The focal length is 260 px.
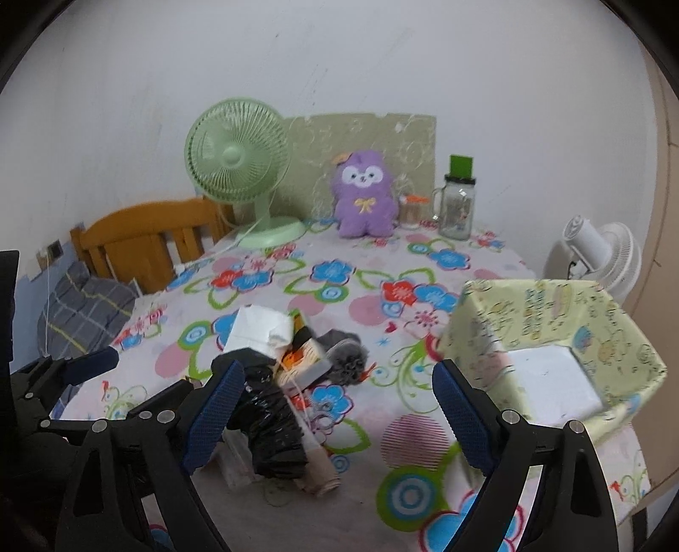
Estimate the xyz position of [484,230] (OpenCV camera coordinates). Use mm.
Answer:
(375, -154, 578)

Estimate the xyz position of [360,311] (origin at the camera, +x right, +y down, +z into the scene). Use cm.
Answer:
(2.9, 2.7, 34.0)

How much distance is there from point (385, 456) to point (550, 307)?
0.711 ft

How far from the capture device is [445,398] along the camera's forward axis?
0.311ft

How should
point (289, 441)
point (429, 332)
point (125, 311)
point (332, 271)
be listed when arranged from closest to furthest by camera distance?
1. point (289, 441)
2. point (429, 332)
3. point (332, 271)
4. point (125, 311)

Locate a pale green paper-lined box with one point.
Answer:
(594, 340)

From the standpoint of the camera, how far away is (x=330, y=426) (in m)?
0.205

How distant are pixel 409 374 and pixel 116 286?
1047mm

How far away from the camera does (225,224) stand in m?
0.680

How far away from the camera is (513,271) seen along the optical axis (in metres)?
0.403

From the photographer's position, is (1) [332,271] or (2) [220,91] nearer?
(1) [332,271]

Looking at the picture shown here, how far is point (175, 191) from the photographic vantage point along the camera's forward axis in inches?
26.08

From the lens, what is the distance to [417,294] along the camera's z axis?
36.3 cm

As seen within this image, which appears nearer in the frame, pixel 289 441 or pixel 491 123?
pixel 289 441

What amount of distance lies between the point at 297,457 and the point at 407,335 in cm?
19.0

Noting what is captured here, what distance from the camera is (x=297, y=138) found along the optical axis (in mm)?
573

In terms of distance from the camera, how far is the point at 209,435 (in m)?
0.072

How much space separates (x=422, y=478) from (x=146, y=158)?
99.9 cm
